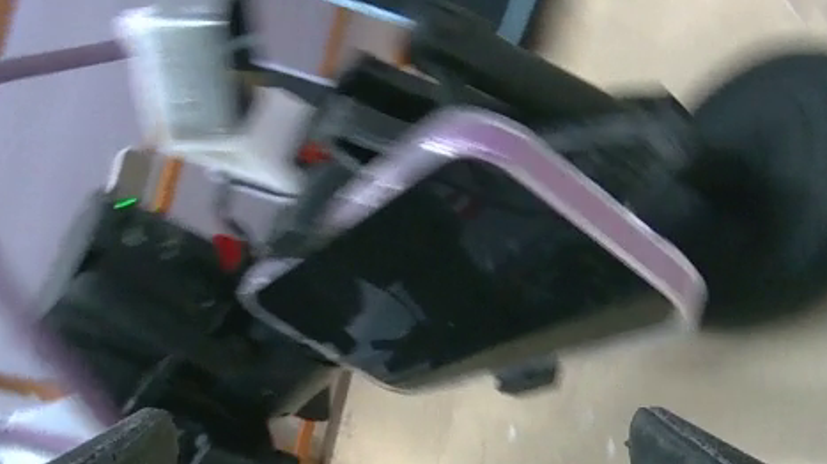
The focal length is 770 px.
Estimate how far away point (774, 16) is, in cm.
31.2
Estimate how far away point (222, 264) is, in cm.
29.8
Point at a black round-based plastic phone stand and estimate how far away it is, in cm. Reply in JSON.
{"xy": [801, 124], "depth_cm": 26.5}
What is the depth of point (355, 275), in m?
0.21
